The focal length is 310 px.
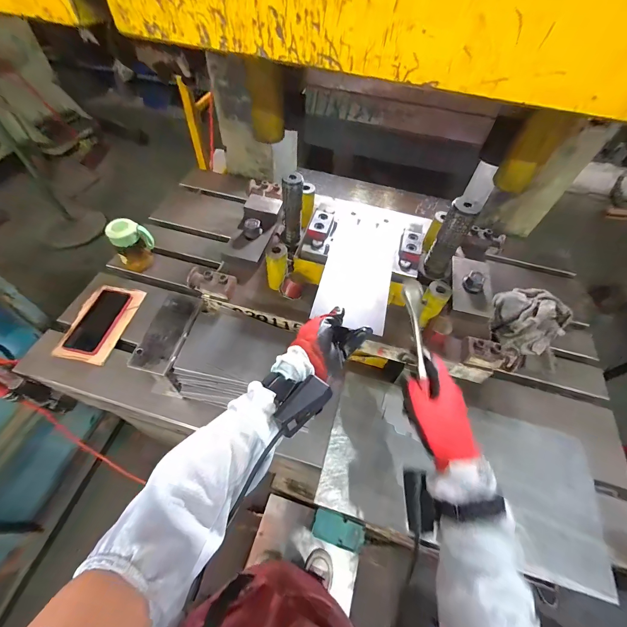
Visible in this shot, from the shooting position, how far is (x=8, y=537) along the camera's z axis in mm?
1065

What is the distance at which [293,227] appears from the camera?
0.623m

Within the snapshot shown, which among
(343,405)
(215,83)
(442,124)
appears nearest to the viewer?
(442,124)

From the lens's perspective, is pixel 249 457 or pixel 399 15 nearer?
pixel 399 15

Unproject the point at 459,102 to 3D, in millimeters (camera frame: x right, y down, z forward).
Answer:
(162, -234, 341)

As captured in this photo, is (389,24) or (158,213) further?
(158,213)

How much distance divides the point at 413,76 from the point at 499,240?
690 millimetres

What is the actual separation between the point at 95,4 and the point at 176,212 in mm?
886

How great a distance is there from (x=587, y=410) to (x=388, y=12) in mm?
797

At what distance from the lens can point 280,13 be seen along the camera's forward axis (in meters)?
0.142

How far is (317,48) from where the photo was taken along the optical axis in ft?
0.487

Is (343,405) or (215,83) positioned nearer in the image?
(343,405)

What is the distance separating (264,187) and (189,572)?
2.454ft

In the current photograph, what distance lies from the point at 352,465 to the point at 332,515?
69.7cm

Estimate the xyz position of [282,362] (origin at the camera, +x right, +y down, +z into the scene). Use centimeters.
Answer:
(-4.1, 6.4, 40.7)

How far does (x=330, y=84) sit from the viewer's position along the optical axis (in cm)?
35.5

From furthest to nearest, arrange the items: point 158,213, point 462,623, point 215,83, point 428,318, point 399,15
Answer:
point 158,213, point 215,83, point 428,318, point 462,623, point 399,15

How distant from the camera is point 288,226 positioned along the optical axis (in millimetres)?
630

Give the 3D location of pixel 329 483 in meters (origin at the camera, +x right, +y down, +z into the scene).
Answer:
(0.028, 0.309, 0.561)

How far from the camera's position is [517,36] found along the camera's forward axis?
0.127 meters

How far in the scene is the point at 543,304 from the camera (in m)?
0.746

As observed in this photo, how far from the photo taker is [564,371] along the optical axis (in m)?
0.727

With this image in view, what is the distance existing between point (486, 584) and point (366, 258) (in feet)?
1.545
